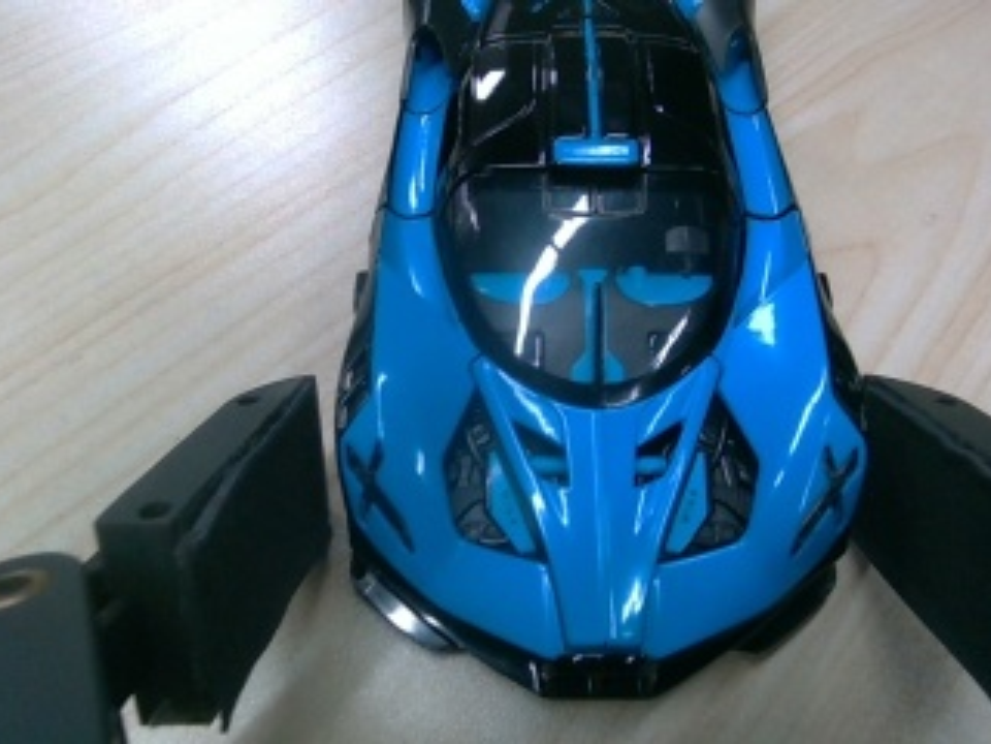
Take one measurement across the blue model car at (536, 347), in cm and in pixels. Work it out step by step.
Physical size: about 5.9 cm
Edge pixels: (348, 347), (846, 347)
Size in pixels = 846 - 348 = 498 px
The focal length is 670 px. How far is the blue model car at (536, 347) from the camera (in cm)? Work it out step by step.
Depth = focal length * physical size / size in pixels = 670 * 5.9 / 498 = 7.9 cm
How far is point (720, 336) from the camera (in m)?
0.077
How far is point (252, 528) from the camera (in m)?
0.070
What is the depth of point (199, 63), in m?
0.154
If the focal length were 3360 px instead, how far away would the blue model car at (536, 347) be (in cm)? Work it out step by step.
Depth = focal length * physical size / size in pixels = 3360 * 5.9 / 498 = 39.8 cm
